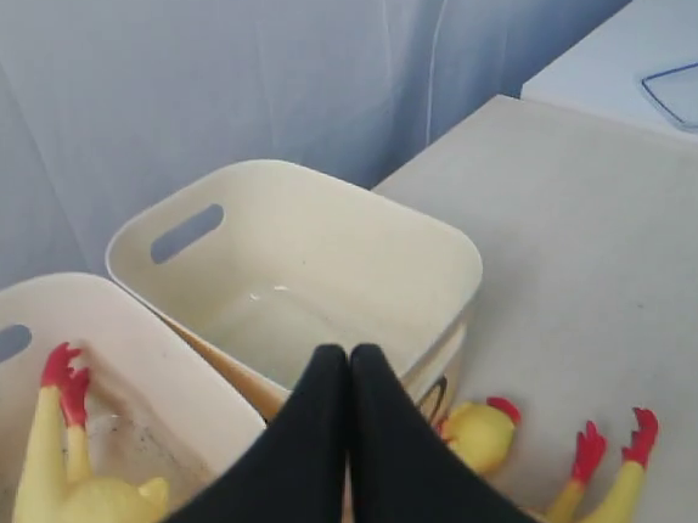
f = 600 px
Operator: the depth at the point at <114, 117>? Round it.
Robot: 56 cm.
Operator: Quick check: how far is the point at <114, 117> from the point at <570, 518>? Round it.
Robot: 50 cm.
Operator: I'm trying to figure out if the point at <570, 518> or the point at <562, 432> is closer to the camera. Which?
Robot: The point at <570, 518>.
Operator: depth check: the point at <82, 336> vs the point at <262, 175>, which is farther
Robot: The point at <262, 175>.
